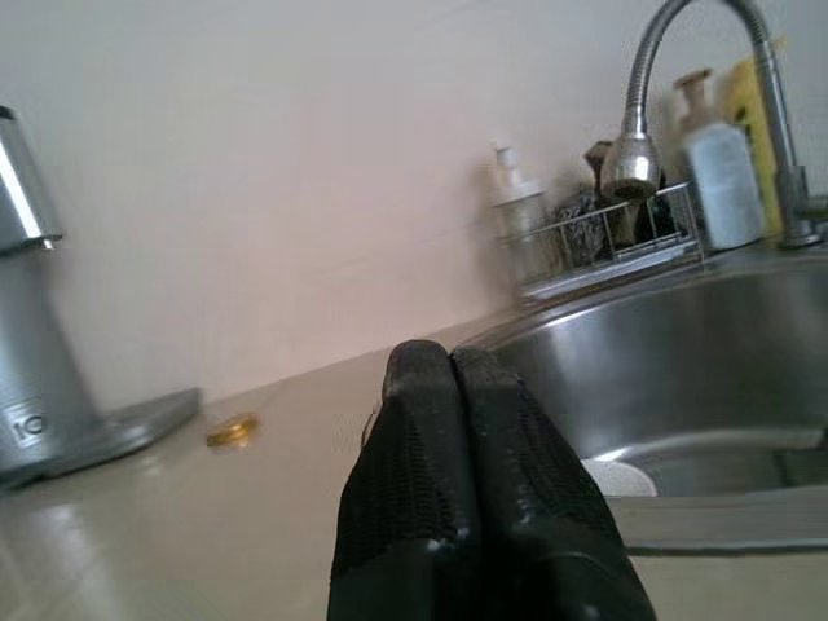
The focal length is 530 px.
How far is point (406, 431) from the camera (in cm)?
6.8
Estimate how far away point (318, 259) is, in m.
0.65
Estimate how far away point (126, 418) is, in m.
0.63
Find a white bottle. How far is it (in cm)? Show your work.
Location: (717, 152)
Endpoints: (696, 73), (741, 244)
Span in the image = sqrt((741 - 696)^2 + (244 - 73)^2) = 177 px
Real span ≈ 18.6 cm
Distance from the camera = focal length * real span / span in the image = 530 * 18.6 / 177 = 55.7 cm
